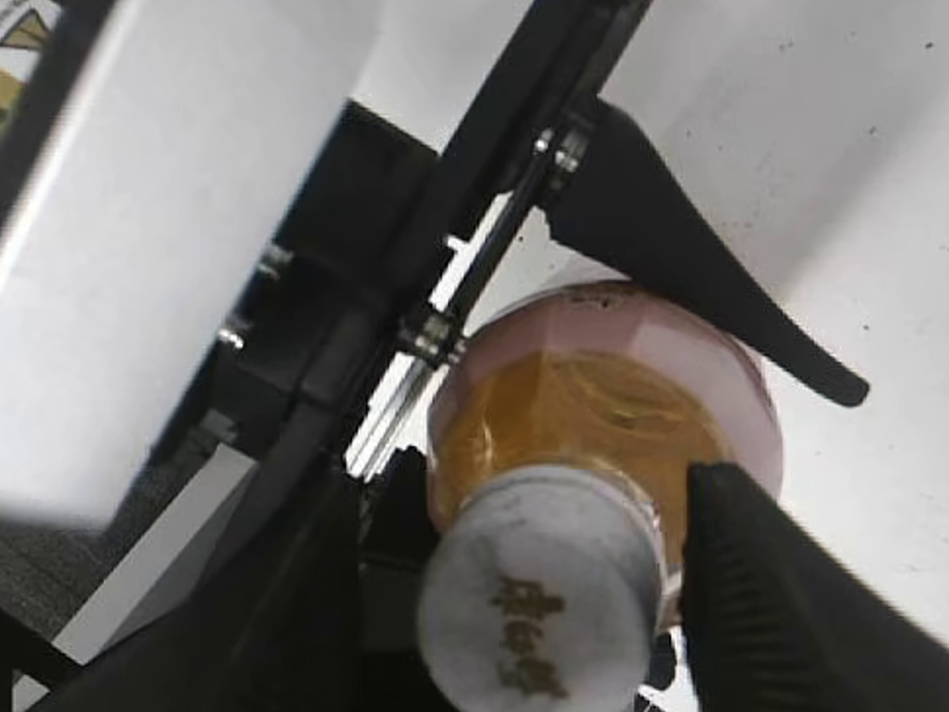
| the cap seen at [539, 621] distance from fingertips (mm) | 10 |
